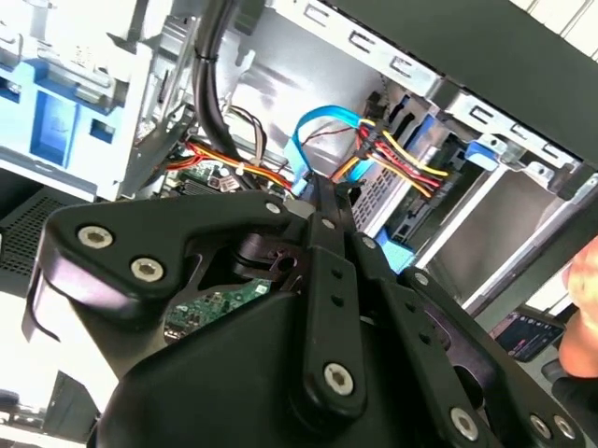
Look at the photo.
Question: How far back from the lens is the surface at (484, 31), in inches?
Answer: 6.1 in

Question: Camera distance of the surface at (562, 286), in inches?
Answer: 18.2 in

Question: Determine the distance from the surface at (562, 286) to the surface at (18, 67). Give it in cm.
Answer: 56.7 cm

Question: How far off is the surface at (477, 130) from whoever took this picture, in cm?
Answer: 18.2 cm

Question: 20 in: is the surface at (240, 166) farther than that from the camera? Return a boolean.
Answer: false

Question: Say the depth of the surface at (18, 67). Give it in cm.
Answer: 16.2 cm

